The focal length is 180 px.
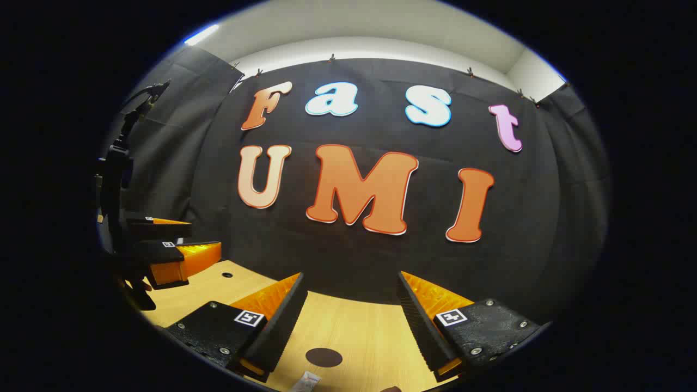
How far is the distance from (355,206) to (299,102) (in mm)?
650

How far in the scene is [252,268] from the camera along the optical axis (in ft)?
2.478

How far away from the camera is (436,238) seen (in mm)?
614

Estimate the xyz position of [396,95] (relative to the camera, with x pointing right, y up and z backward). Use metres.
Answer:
(0.217, 0.542, -0.644)

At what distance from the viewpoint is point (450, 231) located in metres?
0.598

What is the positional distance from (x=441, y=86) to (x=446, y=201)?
654mm

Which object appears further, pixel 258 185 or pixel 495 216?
pixel 258 185

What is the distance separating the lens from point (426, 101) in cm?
62.2

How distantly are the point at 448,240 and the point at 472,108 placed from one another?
71.9cm

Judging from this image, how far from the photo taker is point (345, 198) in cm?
67.0

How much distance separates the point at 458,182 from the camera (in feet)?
1.954

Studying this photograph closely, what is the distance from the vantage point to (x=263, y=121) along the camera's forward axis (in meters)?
0.763

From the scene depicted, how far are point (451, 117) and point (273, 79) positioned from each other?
1.062 m

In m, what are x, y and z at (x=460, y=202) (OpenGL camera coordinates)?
(0.442, -0.011, -0.592)

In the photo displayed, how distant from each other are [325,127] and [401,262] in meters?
0.709

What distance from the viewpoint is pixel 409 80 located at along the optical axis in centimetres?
63.3

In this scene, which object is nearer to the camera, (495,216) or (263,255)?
(495,216)

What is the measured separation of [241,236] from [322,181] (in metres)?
0.541

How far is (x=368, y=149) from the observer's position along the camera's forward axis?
660mm

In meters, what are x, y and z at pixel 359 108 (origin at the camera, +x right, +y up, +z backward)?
(0.046, 0.460, -0.672)
